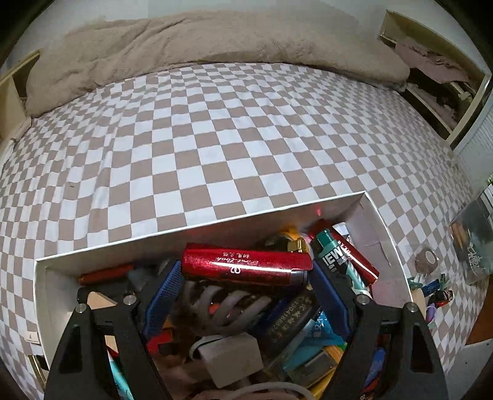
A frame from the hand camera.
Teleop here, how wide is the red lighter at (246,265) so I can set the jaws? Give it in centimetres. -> ~2 cm.
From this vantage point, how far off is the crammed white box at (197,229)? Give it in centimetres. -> ~12 cm.
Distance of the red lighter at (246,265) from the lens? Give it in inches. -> ~4 in.
